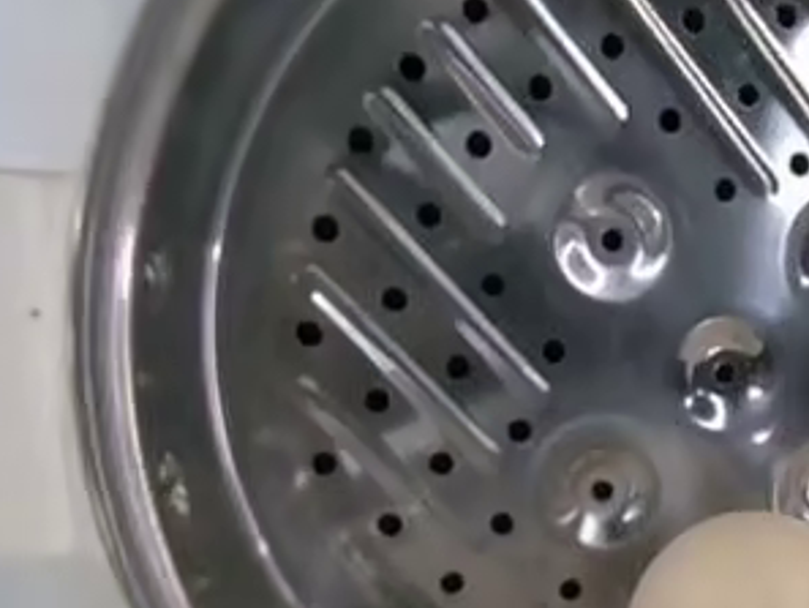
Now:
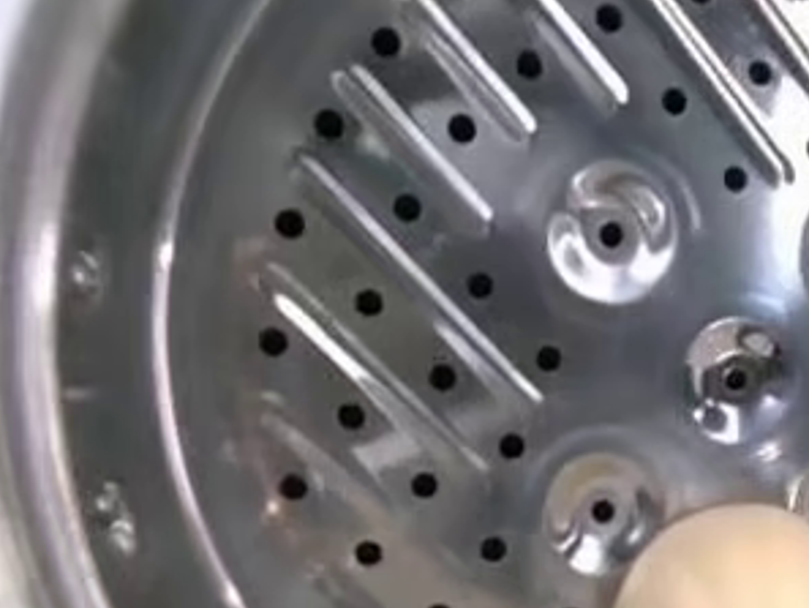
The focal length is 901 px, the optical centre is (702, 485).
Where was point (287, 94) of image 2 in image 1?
[324, 113]
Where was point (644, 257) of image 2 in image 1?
[641, 261]
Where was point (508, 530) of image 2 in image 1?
[515, 506]
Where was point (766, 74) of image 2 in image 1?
[754, 96]
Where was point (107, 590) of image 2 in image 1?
[168, 544]
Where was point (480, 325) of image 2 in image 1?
[493, 321]
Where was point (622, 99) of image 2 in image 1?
[623, 118]
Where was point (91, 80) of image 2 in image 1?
[166, 107]
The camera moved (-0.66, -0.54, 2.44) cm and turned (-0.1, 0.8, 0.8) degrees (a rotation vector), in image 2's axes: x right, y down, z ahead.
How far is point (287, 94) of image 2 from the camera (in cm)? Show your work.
Same point in image 1: (324, 113)
Lens distortion: small
Without the rotation = (324, 113) rotated by (0.1, -0.8, -0.8) degrees = (304, 114)
Parallax in y = 114 - 94 = 20 px
Pixels from centre = 114 - 485 = -371 px
Depth = (focal length · move down - pixels from centre · move ahead) / parallax = (901 · (-0.54) - (-371) · 2.44) / 20 = (-486.54 - (-905.24)) / 20 = 418.7 / 20 = 20.9 cm
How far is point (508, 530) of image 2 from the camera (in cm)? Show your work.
Same point in image 1: (515, 506)
Lens distortion: small
Without the rotation = (515, 506) rotated by (0.1, -0.8, -0.8) degrees = (502, 507)
Parallax in y = 507 - 530 = -23 px
Pixels from centre = 507 - 485 = 22 px
Depth = (focal length · move down - pixels from centre · move ahead) / parallax = (901 · (-0.54) - 22 · 2.44) / (-23) = (-486.54 - 53.68) / (-23) = -540.22 / (-23) = 23.5 cm
